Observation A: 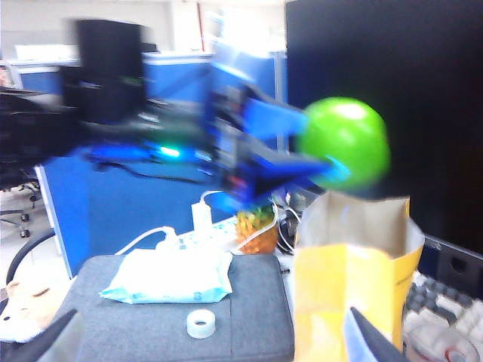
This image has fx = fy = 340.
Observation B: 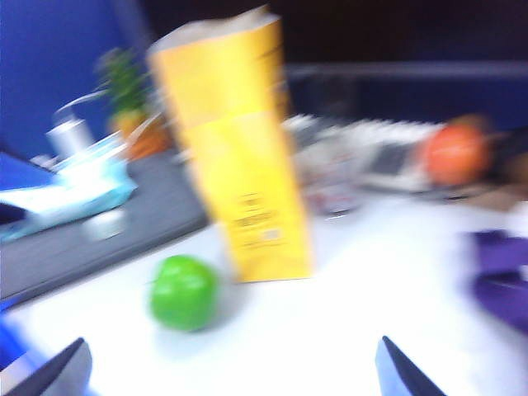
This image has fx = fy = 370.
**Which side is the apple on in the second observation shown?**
left

